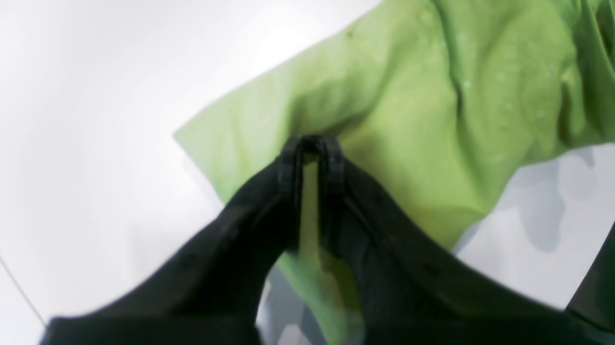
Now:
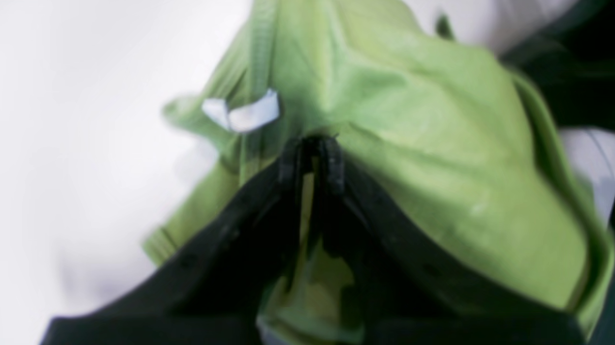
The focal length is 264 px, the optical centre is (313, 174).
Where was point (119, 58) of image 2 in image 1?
[170, 17]
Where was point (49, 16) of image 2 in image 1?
out of view
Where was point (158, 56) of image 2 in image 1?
[198, 15]
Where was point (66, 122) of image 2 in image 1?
[132, 66]
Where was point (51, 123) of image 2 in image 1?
[122, 66]
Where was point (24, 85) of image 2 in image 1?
[104, 39]
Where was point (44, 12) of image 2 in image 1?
out of view
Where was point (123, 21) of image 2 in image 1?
out of view
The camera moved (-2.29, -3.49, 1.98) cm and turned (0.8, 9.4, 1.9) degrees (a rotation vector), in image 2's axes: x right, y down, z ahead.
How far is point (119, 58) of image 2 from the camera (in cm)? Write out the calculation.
In image 1: (170, 17)
Lens distortion: small
Corrected for the turn = (170, 17) rotated by (-0.8, -9.4, -1.9) degrees = (104, 10)
Parallax in y = 10 - 58 = -48 px
Pixels from centre = 10 - 174 = -164 px
Depth = (focal length * move down - pixels from centre * move ahead) / parallax = (264 * (-3.49) - (-164) * 1.98) / (-48) = (-921.36 - (-324.72)) / (-48) = -596.64 / (-48) = 12.4 cm
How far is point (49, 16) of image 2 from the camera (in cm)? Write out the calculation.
In image 1: out of view, so can't triangulate
Depth by eye ≈ 12.1 cm
